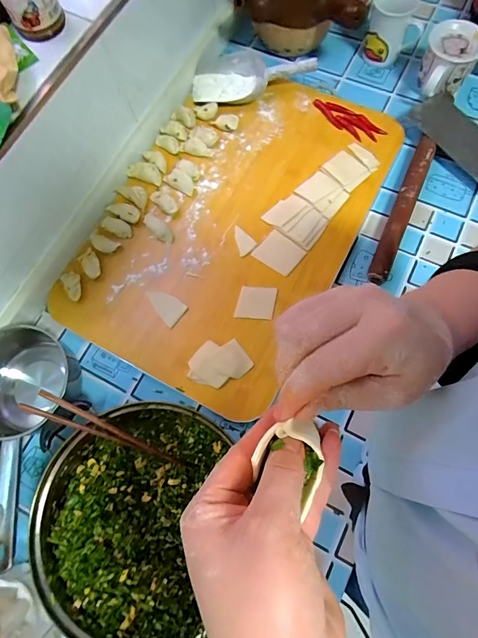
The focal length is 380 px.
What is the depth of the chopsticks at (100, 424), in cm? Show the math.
Endpoints: (19, 405), (184, 463)
True span ≈ 22.1 cm
Span in pixels = √((184 − 19)² + (463 − 405)²) = 175 px
Depth = focal length × true span ÷ span in pixels = 380 × 22.1 ÷ 175 = 48.0 cm
